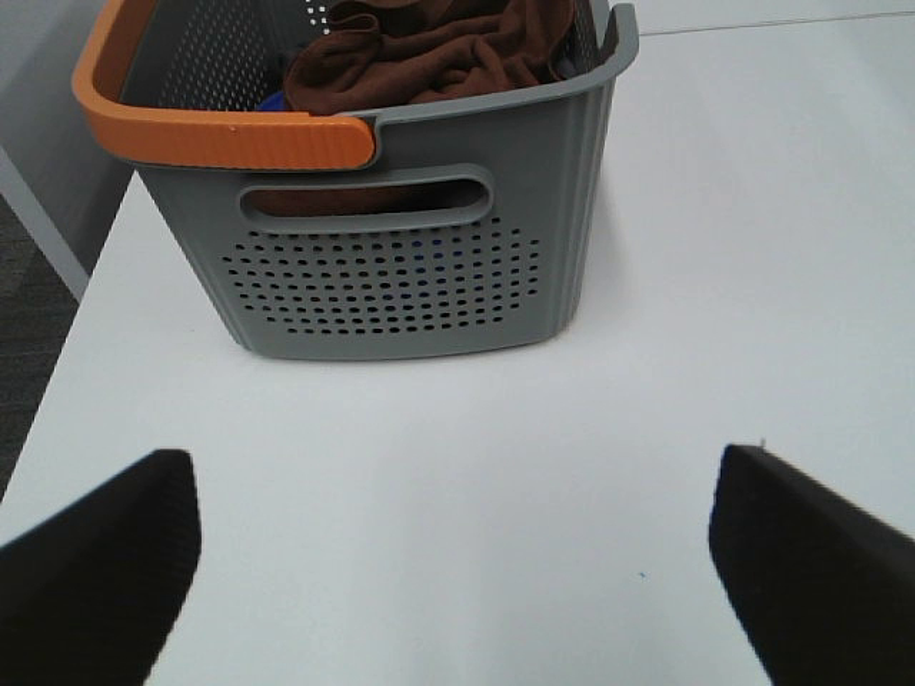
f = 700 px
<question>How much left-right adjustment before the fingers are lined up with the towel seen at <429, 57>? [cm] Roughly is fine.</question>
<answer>Roughly 1 cm to the left.</answer>
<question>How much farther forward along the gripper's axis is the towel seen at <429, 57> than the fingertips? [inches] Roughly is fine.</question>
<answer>Approx. 15 in.</answer>
